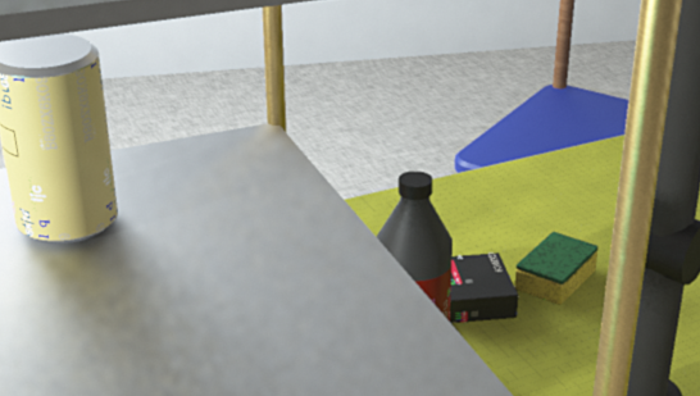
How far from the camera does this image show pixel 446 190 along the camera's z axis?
143.1cm

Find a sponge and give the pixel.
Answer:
[555, 268]

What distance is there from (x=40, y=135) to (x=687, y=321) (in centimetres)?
71.8

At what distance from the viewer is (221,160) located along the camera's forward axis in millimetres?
875

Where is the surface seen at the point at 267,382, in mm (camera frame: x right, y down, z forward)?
(-45, 101, 641)

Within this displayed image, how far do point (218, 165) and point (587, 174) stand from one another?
716 millimetres

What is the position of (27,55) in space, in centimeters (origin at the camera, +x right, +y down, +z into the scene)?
(-19.6, -8.6, 73.0)

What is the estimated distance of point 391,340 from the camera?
0.67m

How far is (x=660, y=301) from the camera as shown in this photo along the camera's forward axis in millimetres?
957

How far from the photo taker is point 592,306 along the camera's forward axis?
1.21 m

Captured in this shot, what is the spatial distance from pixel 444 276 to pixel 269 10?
0.30 meters

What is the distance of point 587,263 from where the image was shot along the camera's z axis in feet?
4.06

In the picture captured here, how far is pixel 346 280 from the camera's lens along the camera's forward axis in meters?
0.73

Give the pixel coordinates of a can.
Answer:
(54, 136)

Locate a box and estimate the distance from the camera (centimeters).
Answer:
(481, 288), 118.4 centimeters

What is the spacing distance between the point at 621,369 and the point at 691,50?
404 millimetres

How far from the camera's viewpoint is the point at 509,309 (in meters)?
1.18
